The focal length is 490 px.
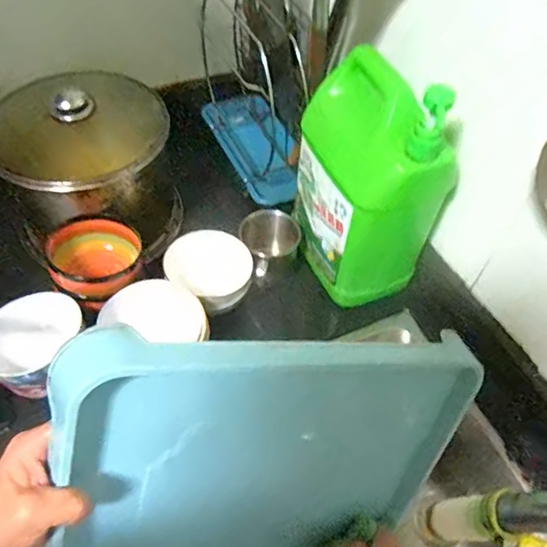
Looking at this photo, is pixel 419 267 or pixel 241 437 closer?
pixel 241 437

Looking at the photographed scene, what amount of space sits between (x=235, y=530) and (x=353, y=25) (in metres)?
0.617

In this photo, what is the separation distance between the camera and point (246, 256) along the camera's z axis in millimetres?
647

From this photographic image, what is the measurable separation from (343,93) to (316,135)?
5.6cm

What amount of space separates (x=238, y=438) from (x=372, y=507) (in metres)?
0.221

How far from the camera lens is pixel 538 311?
1.903 ft

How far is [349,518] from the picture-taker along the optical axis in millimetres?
521

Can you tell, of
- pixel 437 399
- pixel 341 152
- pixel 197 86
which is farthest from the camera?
pixel 197 86

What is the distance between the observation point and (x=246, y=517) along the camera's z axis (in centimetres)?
45.6

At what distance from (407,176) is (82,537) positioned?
451mm

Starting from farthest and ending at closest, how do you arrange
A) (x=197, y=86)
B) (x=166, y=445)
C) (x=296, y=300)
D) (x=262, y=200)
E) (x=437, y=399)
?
1. (x=197, y=86)
2. (x=262, y=200)
3. (x=296, y=300)
4. (x=437, y=399)
5. (x=166, y=445)

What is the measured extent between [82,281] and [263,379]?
11.64 inches

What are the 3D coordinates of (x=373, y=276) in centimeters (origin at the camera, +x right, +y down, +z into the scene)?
(13.5, 0.6, 66.4)

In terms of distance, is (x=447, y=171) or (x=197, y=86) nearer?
(x=447, y=171)

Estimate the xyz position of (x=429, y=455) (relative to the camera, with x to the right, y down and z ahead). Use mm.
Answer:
(170, 199, 521)

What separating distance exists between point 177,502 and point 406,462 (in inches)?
10.00

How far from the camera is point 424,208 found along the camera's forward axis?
58.3 centimetres

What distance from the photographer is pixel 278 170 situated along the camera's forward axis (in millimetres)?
806

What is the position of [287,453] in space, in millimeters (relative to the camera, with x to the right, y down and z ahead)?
(13, 169, 449)

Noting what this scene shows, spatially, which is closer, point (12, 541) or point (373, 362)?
point (12, 541)

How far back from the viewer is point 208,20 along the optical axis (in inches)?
32.31

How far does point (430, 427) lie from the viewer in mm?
503

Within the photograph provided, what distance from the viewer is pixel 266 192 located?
0.815 m
